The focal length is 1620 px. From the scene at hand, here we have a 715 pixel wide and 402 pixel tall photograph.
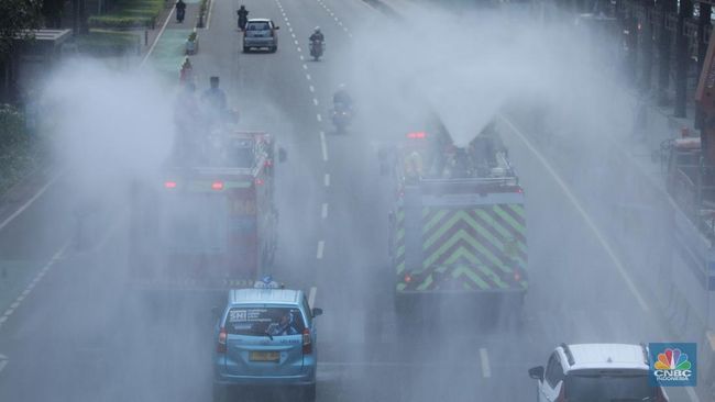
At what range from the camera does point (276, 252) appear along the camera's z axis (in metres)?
38.5

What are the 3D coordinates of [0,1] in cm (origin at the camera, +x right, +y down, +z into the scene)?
(-1117, -625, 5078)

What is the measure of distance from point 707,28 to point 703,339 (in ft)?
112

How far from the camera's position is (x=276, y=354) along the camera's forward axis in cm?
2517

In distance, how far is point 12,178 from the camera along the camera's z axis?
49.7m

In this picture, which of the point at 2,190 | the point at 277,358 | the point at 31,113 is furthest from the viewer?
the point at 31,113

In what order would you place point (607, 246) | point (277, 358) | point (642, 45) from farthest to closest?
point (642, 45)
point (607, 246)
point (277, 358)

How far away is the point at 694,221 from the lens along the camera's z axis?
30.8 meters

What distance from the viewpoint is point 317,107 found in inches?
2616

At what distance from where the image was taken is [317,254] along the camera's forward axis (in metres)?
38.6

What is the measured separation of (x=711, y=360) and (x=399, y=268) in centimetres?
704

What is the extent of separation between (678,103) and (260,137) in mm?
30094

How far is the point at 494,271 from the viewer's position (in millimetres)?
30906

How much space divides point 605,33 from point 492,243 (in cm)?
4607

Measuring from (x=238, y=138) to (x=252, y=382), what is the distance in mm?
10316

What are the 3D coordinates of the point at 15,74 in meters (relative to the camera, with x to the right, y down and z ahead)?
(-13.36, -4.97, 63.47)

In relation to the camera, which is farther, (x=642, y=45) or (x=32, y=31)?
(x=642, y=45)

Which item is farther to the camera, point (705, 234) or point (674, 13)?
point (674, 13)

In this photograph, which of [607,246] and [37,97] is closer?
[607,246]

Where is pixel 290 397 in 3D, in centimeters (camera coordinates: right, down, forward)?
(-107, 315, 2602)

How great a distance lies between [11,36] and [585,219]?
20691 millimetres

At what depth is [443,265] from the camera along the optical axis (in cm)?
3095

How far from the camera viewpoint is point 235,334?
2514 centimetres
